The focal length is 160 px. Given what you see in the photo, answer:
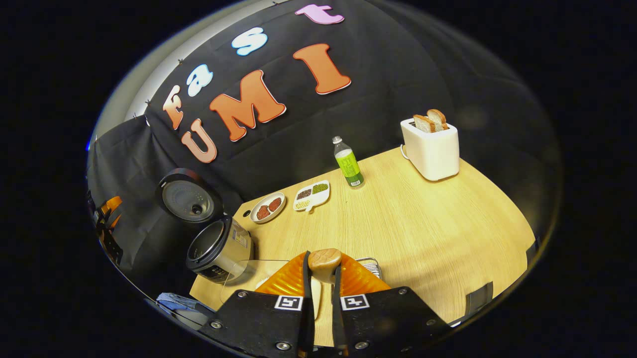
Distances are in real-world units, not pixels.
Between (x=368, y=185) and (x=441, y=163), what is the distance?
27.1 centimetres

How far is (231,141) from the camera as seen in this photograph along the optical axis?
749mm

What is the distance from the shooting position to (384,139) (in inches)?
26.28

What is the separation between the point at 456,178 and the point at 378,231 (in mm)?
295

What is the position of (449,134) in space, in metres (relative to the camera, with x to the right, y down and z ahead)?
(0.312, -0.131, 0.271)

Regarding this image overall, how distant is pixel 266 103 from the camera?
615 millimetres

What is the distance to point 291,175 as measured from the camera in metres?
0.843

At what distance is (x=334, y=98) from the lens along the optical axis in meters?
0.584

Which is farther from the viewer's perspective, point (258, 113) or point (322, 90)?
point (258, 113)

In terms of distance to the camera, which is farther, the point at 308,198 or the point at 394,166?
the point at 308,198

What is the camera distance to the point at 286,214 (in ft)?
2.037

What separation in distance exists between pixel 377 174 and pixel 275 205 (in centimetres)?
46.8

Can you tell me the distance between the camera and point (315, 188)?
66.7 centimetres

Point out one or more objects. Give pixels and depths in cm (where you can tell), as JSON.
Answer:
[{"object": "wooden spoon", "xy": [324, 259], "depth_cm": 10.9}, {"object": "rice cooker", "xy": [218, 248], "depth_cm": 31.6}, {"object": "chopstick holder", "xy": [370, 266]}]

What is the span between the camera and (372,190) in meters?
0.509

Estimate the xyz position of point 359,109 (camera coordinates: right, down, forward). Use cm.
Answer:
(17.1, -35.6, 60.1)

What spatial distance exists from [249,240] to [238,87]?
766 millimetres

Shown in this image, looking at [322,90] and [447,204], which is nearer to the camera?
[447,204]
